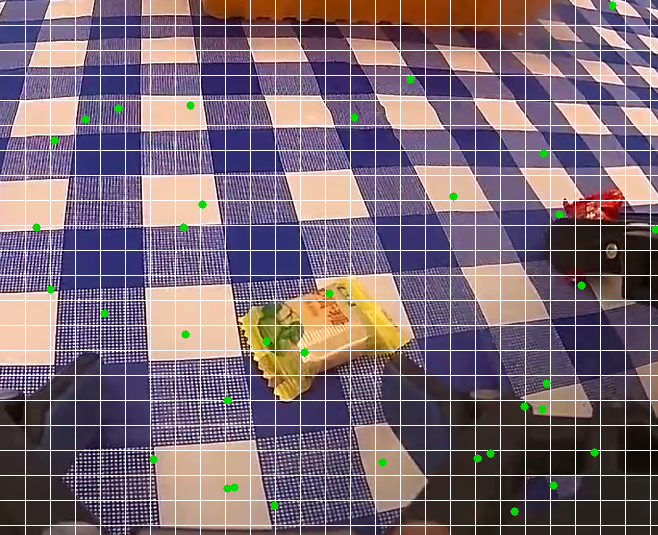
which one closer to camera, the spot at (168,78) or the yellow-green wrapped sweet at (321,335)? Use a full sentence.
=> Between the spot at (168,78) and the yellow-green wrapped sweet at (321,335), the one more in the foreground is the yellow-green wrapped sweet at (321,335).
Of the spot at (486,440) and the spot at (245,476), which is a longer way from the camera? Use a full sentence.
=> Depth comparison of the spot at (486,440) and the spot at (245,476): the farther is the spot at (245,476).
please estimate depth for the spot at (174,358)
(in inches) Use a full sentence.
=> In this image, the depth of the spot at (174,358) is roughly 6.8 inches.
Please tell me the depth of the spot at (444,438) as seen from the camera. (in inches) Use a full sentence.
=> Relative to the camera, the spot at (444,438) sits at a depth of 4.1 inches.
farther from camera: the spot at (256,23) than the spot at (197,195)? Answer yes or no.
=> yes
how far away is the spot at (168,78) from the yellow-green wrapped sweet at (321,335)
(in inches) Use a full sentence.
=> The vector from the yellow-green wrapped sweet at (321,335) to the spot at (168,78) has a length of 6.3 inches.
